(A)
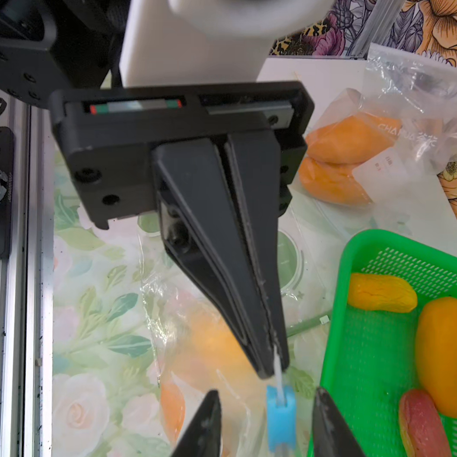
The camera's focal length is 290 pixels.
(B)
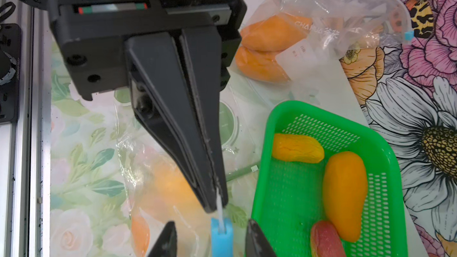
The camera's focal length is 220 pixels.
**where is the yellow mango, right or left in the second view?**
right

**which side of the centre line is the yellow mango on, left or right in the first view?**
right

